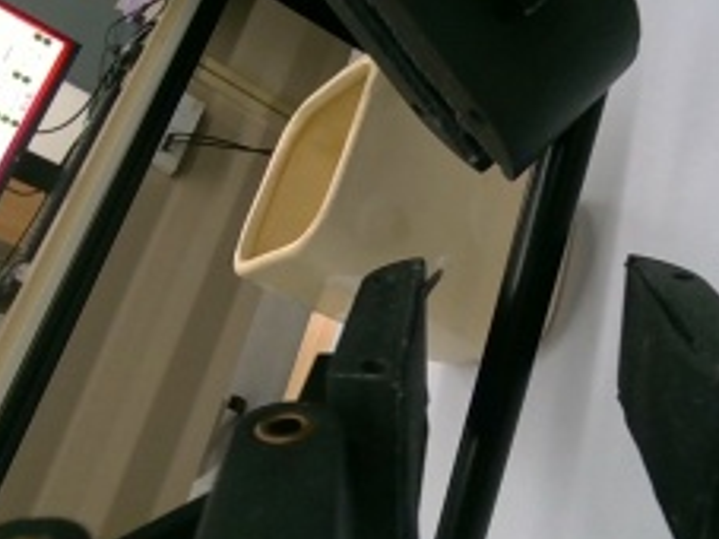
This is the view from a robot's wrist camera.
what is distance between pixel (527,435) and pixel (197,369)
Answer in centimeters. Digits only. 126.8
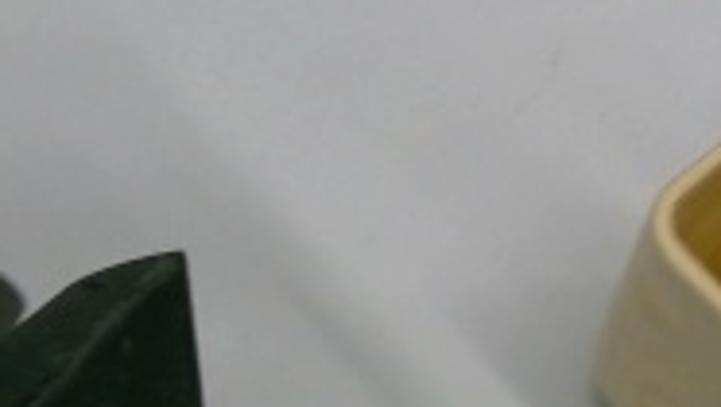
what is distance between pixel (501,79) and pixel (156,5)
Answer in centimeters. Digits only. 16.2
